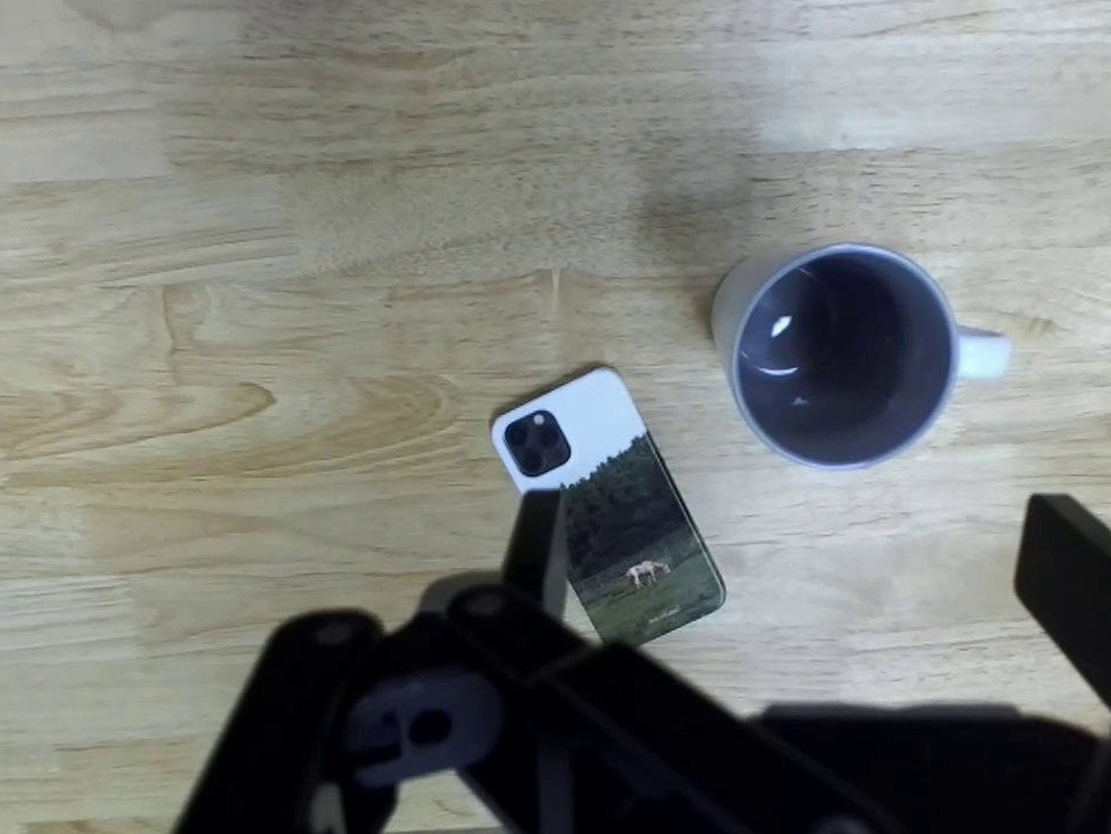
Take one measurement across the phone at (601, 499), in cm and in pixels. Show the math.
Physical size ≈ 15.3 cm
Endpoints: (546, 389), (668, 633)
Size in pixels = √((668 − 546)² + (633 − 389)²) = 273 px
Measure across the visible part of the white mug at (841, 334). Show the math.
Physical size ≈ 8.7 cm
Endpoints: (781, 255), (920, 438)
Size in pixels = √((920 − 781)² + (438 − 255)²) = 230 px
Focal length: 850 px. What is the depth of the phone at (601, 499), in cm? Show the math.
Depth = focal length × physical size / size in pixels = 850 × 15.3 / 273 = 47.6 cm
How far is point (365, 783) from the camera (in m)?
0.110
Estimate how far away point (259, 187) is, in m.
0.410
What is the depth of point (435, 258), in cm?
42.1
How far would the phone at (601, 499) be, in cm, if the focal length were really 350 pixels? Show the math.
Depth = focal length × physical size / size in pixels = 350 × 15.3 / 273 = 19.6 cm
